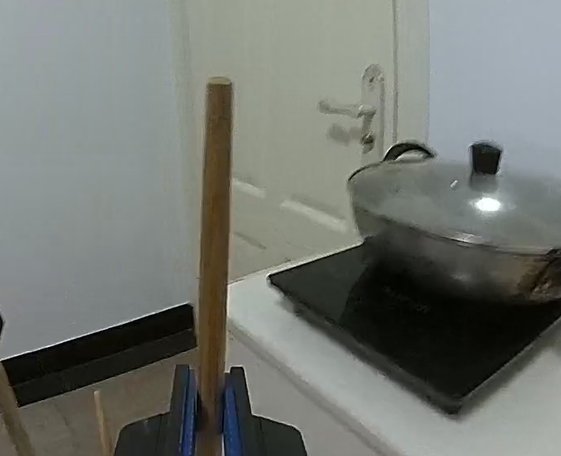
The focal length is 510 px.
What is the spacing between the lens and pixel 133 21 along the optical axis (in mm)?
1491

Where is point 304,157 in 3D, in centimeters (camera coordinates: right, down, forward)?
(5.9, -16.7, 120.7)

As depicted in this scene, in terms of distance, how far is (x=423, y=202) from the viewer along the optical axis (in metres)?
0.559

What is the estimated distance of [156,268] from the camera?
1794 millimetres

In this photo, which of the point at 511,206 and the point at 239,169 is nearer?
the point at 511,206

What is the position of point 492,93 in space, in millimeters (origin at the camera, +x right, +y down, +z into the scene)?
(351, -219, 761)

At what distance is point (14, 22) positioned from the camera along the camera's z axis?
127.1 centimetres

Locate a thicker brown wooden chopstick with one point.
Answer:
(212, 245)

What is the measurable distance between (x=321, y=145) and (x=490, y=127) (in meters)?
0.447

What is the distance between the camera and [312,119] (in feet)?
3.774

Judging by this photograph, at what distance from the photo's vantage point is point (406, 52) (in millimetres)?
877

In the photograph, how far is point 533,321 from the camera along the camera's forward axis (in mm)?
491

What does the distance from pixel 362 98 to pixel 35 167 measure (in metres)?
1.020

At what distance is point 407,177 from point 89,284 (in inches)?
52.65

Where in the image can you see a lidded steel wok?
[476, 229]

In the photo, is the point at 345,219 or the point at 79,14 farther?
the point at 79,14

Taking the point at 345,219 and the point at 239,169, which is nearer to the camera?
the point at 345,219

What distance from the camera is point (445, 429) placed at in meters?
0.407

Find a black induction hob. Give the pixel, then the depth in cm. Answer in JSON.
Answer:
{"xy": [420, 321], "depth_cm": 50.2}

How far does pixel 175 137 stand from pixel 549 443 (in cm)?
153.0
